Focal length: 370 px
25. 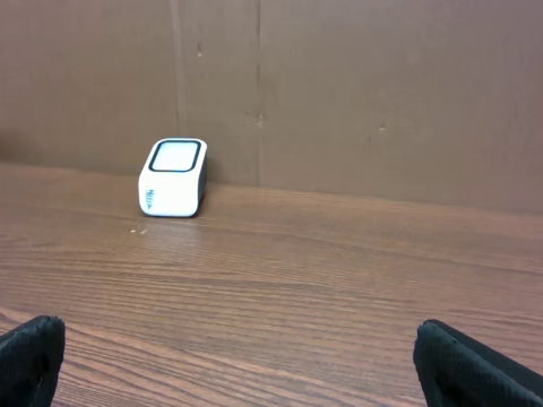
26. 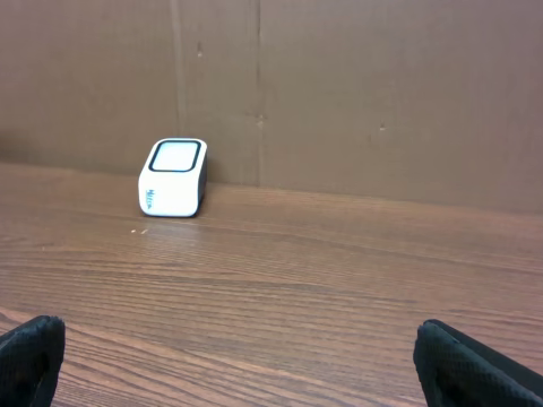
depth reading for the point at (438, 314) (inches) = 14.6
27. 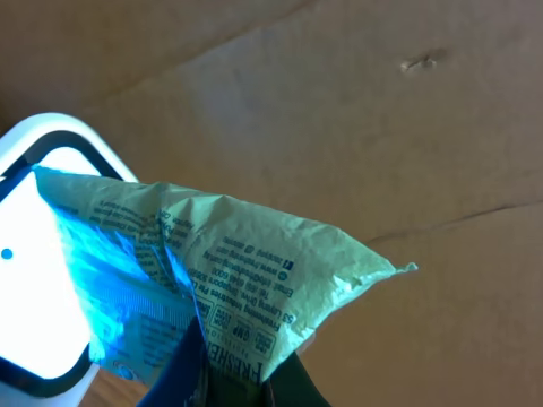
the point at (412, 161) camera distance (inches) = 8.1
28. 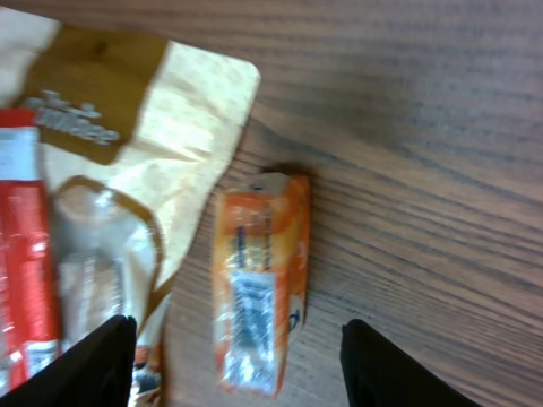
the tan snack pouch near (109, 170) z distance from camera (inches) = 6.1
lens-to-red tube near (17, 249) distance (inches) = 6.6
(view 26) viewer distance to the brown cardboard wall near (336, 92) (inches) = 21.9
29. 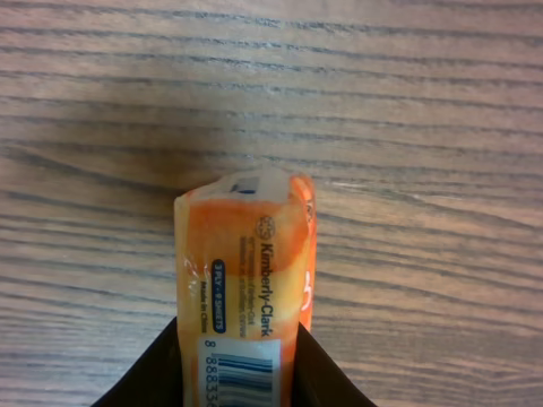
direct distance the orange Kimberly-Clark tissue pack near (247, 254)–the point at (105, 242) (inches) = 3.0
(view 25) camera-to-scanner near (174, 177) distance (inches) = 20.4
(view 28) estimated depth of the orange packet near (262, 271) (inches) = 4.8
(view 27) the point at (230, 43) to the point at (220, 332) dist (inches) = 5.9
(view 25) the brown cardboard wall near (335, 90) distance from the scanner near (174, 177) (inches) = 10.6
